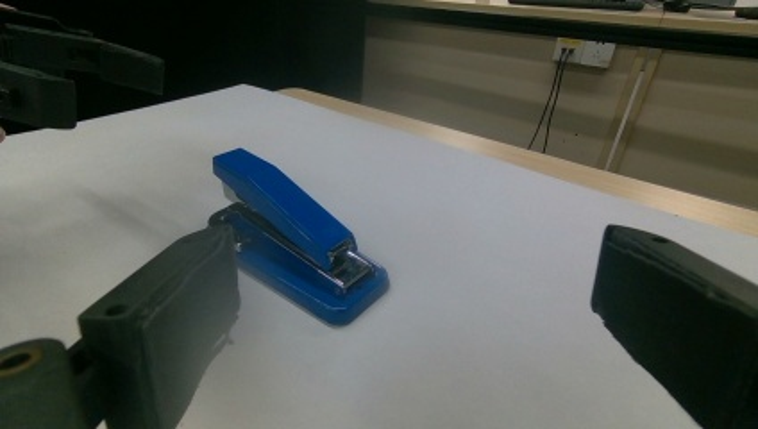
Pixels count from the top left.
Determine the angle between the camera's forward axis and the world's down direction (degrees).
58°

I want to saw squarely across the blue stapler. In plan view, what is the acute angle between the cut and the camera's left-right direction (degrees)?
58°

